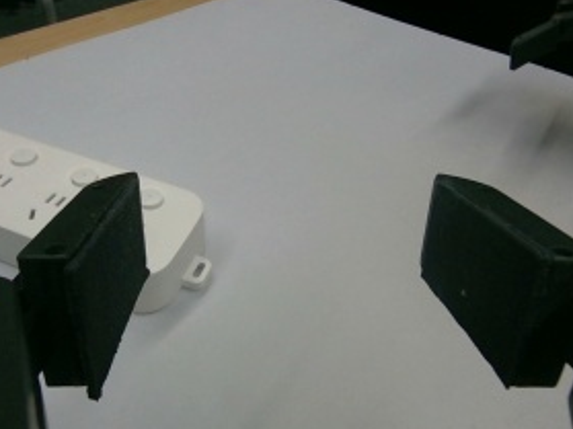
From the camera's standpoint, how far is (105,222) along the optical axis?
3.35 inches

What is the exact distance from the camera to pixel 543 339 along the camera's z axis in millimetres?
81

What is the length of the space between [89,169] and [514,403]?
0.850 feet

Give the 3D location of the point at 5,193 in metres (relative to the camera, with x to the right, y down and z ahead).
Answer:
(-0.154, -0.011, 0.231)

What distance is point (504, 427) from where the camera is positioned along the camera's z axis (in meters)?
0.212

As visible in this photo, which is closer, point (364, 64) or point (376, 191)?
point (376, 191)

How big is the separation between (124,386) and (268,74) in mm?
330

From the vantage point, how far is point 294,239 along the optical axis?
28.3cm

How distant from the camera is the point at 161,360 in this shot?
21.0 cm

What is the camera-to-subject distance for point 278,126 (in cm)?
37.6

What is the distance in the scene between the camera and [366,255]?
0.281m

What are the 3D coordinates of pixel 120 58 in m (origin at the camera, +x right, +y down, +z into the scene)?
(-0.162, -0.152, 0.424)

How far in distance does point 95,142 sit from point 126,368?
18.8cm

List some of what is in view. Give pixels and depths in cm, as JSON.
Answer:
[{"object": "power strip", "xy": [11, 193], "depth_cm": 23.2}]

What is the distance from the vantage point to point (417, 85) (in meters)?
0.467

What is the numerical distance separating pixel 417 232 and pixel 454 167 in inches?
3.66

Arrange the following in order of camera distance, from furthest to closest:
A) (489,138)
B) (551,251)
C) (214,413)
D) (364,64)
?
1. (364,64)
2. (489,138)
3. (214,413)
4. (551,251)

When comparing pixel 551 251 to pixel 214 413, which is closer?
pixel 551 251
